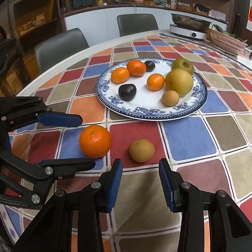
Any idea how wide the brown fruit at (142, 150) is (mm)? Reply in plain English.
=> The brown fruit at (142, 150) is approximately 27 millimeters in width.
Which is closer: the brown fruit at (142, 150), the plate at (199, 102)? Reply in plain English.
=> The brown fruit at (142, 150) and the plate at (199, 102) differ in depth, and the closer of them is the brown fruit.
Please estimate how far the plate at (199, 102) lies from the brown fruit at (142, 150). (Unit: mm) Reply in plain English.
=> The straight-line distance between the plate at (199, 102) and the brown fruit at (142, 150) is 129 millimeters.
